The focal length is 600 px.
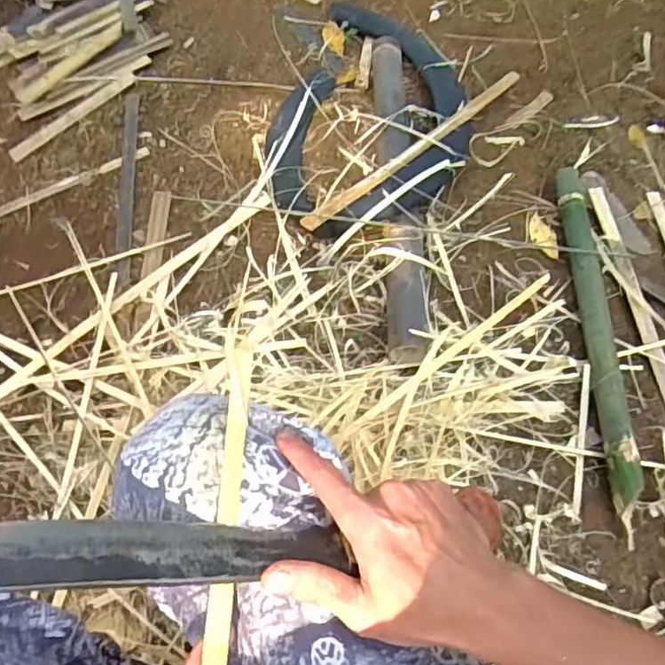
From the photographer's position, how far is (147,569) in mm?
316

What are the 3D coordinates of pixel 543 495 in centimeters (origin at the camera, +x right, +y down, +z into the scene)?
(28.4, 21.8, 80.9)

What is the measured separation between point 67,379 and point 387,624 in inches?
25.71

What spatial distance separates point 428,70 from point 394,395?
73.9 centimetres

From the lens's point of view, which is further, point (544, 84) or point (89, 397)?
point (544, 84)

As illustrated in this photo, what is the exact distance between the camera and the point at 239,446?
0.371 metres

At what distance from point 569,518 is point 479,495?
1.371 ft

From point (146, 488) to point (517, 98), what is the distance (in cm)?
115.8

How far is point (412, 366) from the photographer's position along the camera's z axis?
2.839 ft

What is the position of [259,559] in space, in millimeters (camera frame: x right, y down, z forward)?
(-42, 130, 344)

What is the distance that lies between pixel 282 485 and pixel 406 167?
0.761 m

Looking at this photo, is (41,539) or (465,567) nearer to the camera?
(41,539)

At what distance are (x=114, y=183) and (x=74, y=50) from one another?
27.9cm

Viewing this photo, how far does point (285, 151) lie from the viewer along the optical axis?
1020 millimetres

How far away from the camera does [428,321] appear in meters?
0.884

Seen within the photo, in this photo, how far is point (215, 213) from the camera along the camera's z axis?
1.002 meters

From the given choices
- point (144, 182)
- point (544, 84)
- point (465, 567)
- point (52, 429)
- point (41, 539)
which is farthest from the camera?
point (544, 84)

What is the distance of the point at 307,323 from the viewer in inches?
36.05

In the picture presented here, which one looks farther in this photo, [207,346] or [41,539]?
[207,346]

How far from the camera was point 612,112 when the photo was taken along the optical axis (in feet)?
4.022

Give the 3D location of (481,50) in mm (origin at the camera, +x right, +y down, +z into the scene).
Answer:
(328, -624, 1330)

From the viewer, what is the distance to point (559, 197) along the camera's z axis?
1075mm

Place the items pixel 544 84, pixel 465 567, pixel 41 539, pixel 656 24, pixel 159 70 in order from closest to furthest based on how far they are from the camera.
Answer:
pixel 41 539 → pixel 465 567 → pixel 159 70 → pixel 544 84 → pixel 656 24
